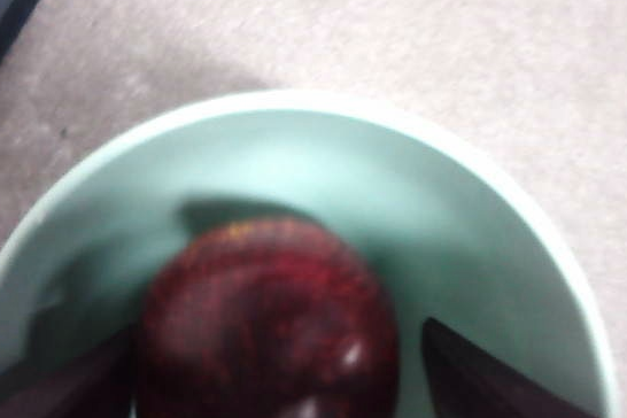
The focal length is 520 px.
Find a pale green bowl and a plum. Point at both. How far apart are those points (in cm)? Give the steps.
Pale green bowl: pixel (505, 233), depth ≈ 10.9 cm
Plum: pixel (266, 351), depth ≈ 9.3 cm
Offset across the image ≈ 5.3 cm
Depth offset = 10.9 − 9.3 = 1.6 cm
Distance = √(offset across the image² + depth offset²) = √(5.3² + 1.6²) = 5.5 cm
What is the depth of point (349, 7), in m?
0.164
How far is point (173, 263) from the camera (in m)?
0.111
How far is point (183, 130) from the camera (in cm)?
10.3
